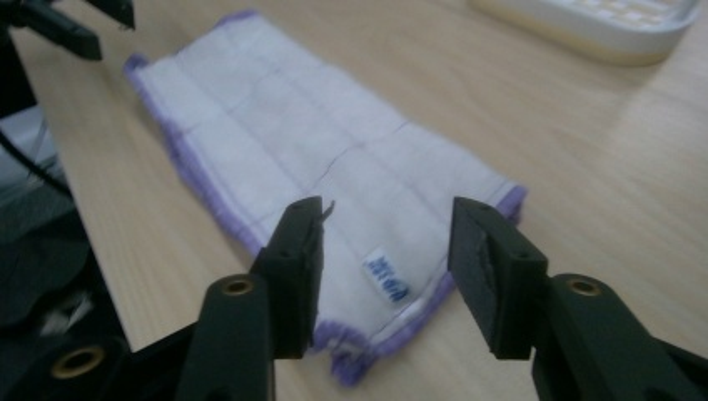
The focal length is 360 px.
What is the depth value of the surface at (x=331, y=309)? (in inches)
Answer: approximately 6.5 inches
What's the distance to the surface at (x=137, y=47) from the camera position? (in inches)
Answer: approximately 13.0 inches
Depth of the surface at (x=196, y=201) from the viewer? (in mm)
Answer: approximately 218 millimeters
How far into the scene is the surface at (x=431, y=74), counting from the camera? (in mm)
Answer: approximately 265 millimeters
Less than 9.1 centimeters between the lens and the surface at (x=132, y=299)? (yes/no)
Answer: no
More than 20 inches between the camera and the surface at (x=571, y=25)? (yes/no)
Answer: no
